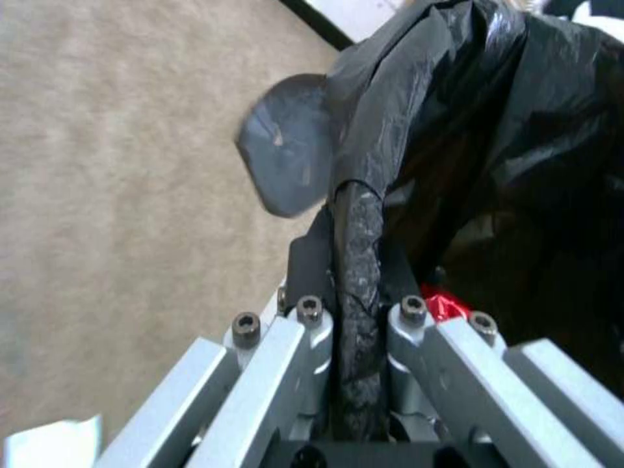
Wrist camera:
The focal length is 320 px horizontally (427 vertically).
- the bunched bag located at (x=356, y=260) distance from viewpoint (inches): 4.0
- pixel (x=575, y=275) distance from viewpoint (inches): 7.6
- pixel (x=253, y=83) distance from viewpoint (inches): 32.3
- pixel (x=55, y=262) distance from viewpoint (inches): 17.1
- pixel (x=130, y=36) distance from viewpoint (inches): 25.4
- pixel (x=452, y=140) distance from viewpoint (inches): 6.6
